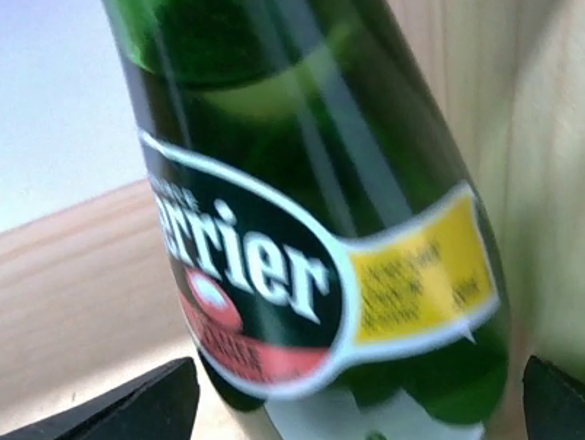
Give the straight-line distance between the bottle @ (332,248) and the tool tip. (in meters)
It measures 0.075 m.

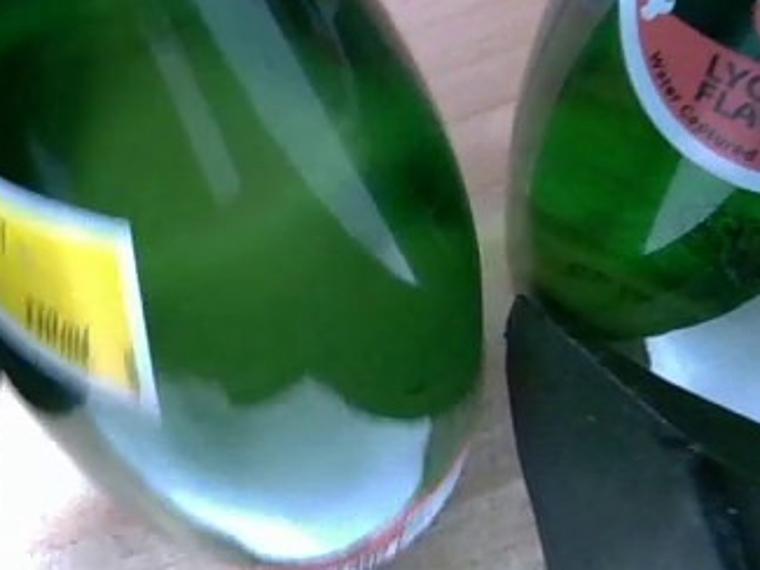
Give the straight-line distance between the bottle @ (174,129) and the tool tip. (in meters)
It measures 0.066 m.

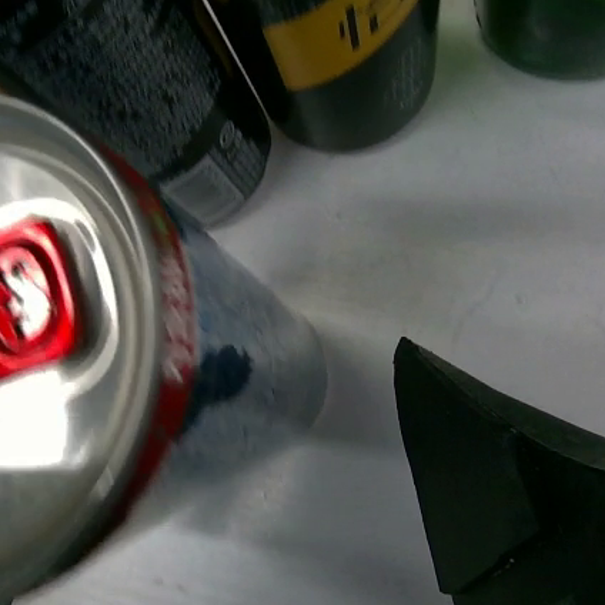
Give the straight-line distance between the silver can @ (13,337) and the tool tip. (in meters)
It measures 0.094 m.

